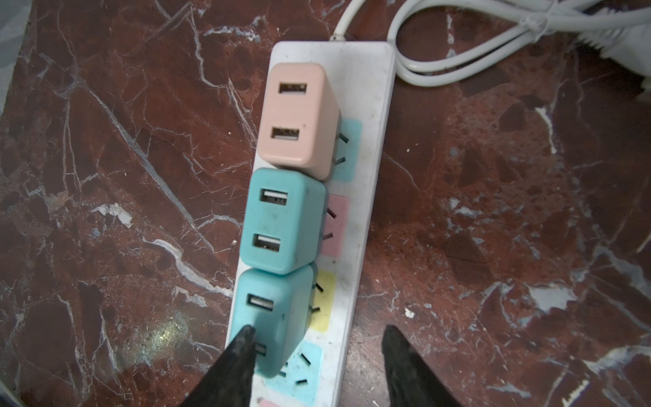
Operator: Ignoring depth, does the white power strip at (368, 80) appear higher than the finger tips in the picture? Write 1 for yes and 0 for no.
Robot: 1
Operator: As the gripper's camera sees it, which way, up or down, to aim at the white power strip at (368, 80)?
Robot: Up
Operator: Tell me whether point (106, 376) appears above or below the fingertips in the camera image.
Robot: Below
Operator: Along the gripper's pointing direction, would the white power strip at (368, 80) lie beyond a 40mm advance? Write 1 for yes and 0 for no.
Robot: 1
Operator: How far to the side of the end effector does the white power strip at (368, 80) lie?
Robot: Right: 31mm
